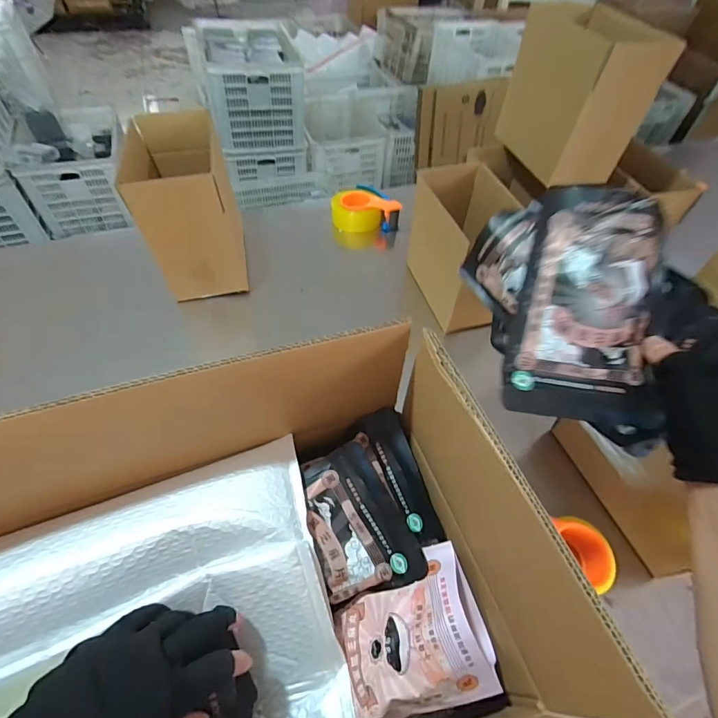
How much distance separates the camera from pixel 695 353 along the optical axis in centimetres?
32.5

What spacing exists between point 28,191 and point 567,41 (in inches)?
76.56

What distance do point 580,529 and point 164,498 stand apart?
51.7cm

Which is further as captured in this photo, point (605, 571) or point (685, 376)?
point (605, 571)

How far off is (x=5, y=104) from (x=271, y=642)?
2347 mm

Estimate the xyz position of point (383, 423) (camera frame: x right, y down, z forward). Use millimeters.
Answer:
(27, 70, 435)

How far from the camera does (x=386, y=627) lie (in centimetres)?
35.4

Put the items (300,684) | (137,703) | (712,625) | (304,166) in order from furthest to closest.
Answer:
(304,166)
(300,684)
(712,625)
(137,703)

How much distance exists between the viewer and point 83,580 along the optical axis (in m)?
0.315

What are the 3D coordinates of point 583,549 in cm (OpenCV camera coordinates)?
(30.2, 25.6, 54.0)

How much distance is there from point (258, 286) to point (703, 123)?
2403 mm

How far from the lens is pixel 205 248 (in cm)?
75.7

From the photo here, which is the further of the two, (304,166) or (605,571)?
(304,166)

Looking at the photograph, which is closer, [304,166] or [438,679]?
[438,679]

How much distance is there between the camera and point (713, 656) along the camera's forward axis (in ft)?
0.963

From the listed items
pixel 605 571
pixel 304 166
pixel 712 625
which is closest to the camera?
pixel 712 625

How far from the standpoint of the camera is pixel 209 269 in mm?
792

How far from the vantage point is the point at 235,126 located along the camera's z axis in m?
1.675

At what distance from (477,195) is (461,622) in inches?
29.95

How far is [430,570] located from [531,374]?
0.647 feet

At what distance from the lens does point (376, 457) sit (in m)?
0.427

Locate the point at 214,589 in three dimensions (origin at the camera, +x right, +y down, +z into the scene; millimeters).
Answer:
(-124, 197, 348)

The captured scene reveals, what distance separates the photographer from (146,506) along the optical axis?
351 mm
